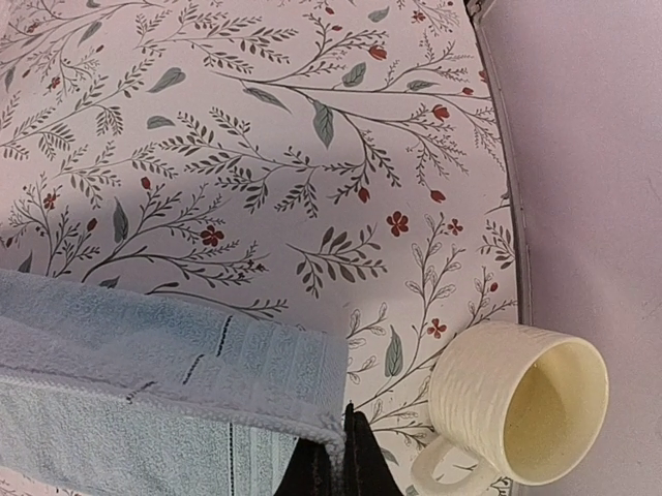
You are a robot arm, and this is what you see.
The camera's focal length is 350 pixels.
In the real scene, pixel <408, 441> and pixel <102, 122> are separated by 0.33 m, point to point.
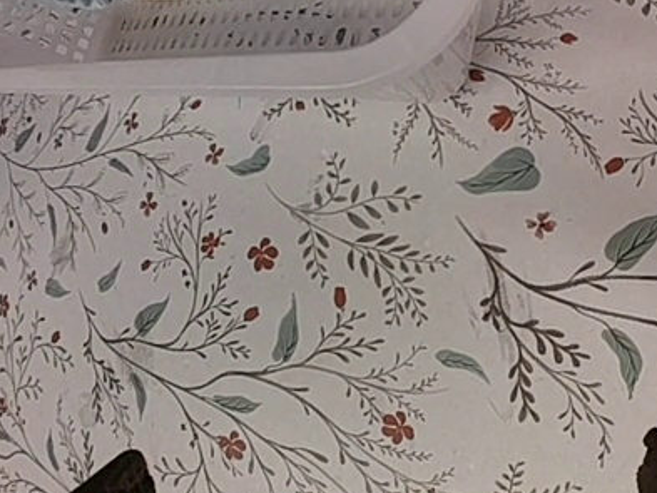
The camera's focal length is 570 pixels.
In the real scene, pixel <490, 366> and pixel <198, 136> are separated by 0.20 m, point to point.
